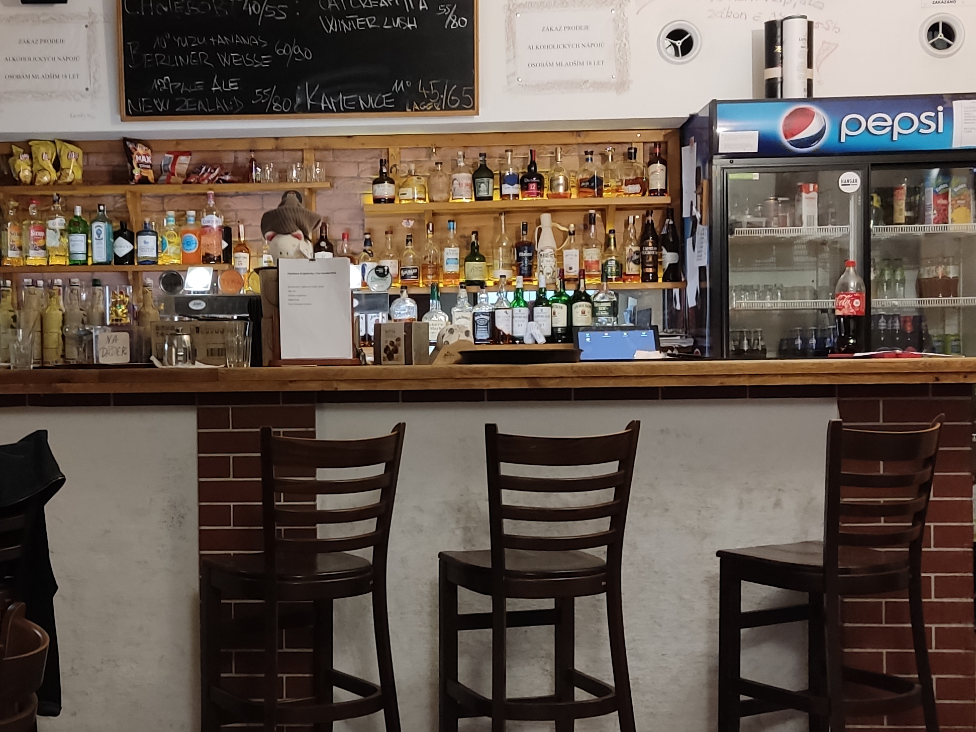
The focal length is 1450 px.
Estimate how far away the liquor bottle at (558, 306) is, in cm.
586.7
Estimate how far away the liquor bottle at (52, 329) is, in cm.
468.0
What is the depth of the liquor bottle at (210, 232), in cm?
607.4
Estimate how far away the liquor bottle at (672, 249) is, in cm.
633.5
